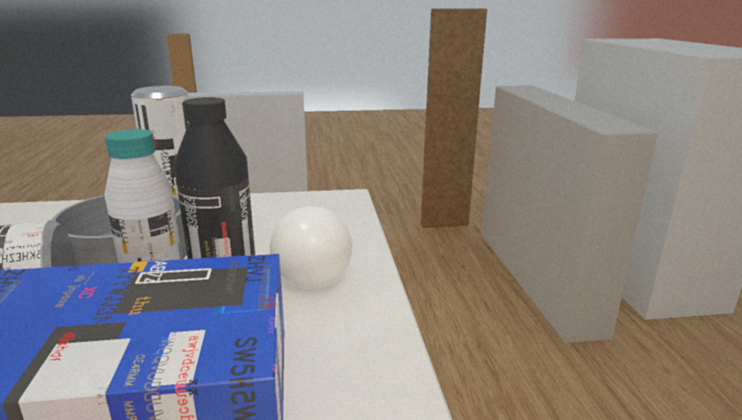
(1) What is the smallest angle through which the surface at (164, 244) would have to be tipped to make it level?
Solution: 90 deg
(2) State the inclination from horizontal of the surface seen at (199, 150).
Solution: 64 deg
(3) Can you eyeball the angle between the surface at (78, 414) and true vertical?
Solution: 0 deg
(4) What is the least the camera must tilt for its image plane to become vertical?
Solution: 22 deg
